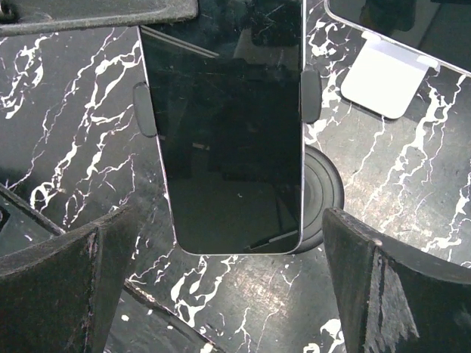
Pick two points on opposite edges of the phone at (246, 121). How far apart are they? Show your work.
Real span ≈ 6.8 cm
Edge pixels: (155, 122), (302, 121)
Span in the image = √((302 − 155)² + (122 − 121)²) = 147 px
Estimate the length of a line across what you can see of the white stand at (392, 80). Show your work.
Real span ≈ 6.7 cm
Edge pixels: (353, 64), (416, 91)
Span in the image = √((416 − 353)² + (91 − 64)²) = 69 px
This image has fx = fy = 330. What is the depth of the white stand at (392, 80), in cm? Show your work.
Depth = focal length × real span / span in the image = 330 × 6.7 / 69 = 32.0 cm
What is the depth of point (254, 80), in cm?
14.2
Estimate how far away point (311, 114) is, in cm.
14.5
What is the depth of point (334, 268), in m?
0.129
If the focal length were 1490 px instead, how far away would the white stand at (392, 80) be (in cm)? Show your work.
Depth = focal length × real span / span in the image = 1490 × 6.7 / 69 = 144.7 cm
